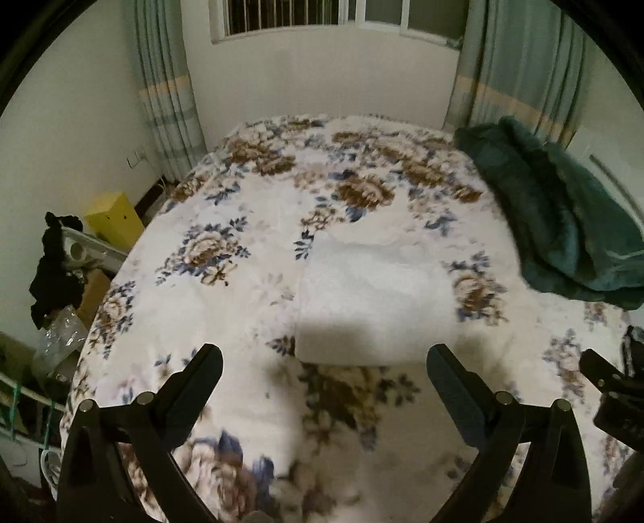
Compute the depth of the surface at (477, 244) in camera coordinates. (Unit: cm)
54.0 centimetres
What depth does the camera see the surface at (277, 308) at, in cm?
42.9 centimetres
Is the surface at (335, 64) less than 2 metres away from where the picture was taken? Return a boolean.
true
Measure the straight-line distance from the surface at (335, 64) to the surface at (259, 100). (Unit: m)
0.491 metres
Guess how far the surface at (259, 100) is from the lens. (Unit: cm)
116.1 centimetres
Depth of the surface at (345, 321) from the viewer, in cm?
37.3 centimetres
